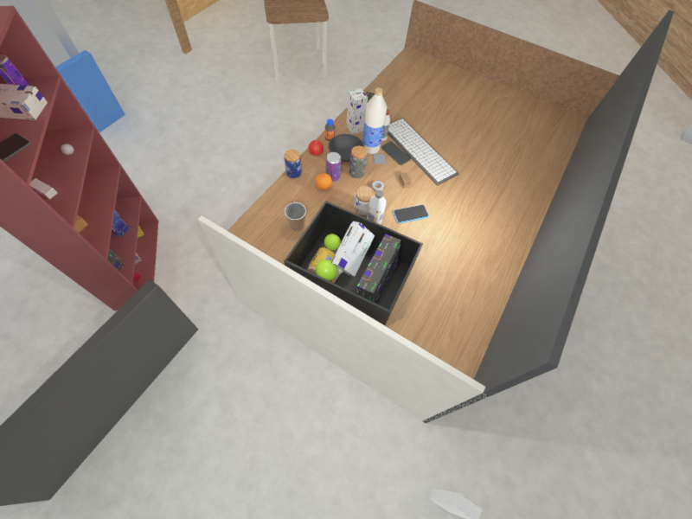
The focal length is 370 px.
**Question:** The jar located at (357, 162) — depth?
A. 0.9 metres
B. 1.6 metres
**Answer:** B

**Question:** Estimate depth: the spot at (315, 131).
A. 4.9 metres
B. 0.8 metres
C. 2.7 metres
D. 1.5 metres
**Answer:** C

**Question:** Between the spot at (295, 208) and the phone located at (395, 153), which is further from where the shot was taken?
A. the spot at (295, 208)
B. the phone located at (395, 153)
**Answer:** B

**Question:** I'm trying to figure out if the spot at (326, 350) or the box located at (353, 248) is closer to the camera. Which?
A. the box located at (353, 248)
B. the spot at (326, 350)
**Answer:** A

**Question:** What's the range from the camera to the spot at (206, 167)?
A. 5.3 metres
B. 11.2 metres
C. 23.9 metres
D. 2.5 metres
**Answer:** D

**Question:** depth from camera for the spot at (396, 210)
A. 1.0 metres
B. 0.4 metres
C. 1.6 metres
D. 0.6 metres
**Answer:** C

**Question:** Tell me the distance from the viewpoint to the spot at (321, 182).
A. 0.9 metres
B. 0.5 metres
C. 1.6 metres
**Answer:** C

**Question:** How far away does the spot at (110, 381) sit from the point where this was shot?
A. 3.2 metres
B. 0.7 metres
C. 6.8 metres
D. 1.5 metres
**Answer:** D

